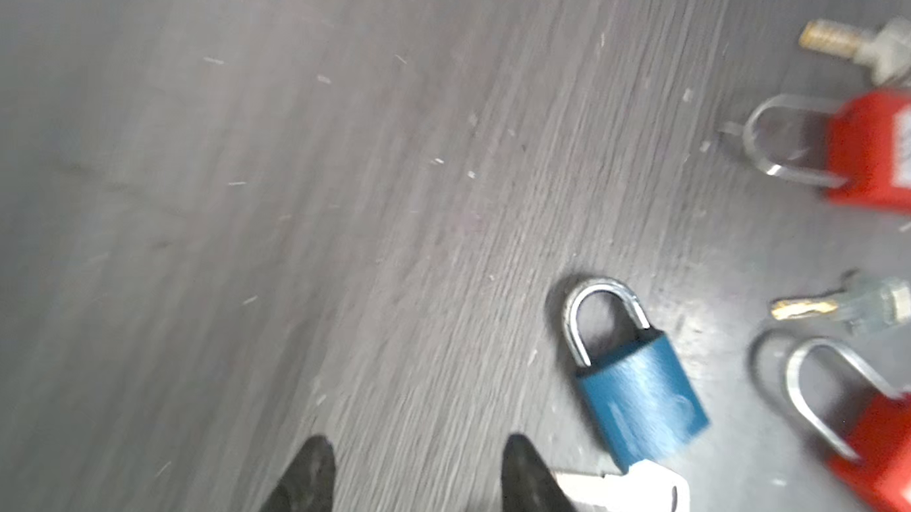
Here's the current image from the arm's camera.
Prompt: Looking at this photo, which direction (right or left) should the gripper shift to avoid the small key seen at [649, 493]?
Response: Left

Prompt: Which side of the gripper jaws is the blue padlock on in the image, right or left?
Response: Right

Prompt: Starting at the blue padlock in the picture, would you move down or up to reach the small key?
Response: Down

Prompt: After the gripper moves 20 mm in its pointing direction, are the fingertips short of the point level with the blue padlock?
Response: Yes

